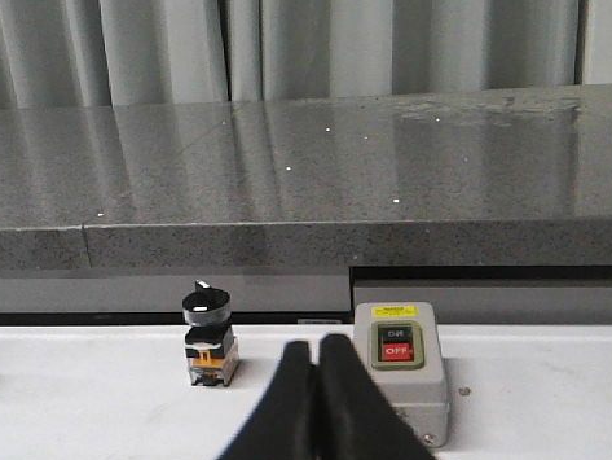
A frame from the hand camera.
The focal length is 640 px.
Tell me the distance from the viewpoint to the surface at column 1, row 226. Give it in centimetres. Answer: 55.8 cm.
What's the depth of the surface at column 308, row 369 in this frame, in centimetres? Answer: 9.9 cm.
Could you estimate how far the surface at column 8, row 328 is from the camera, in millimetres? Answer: 584 mm.
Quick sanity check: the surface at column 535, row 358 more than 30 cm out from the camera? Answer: Yes.
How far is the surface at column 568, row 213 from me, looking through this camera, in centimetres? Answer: 49.4 cm.
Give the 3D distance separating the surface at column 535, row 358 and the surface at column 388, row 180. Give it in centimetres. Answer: 21.4 cm.
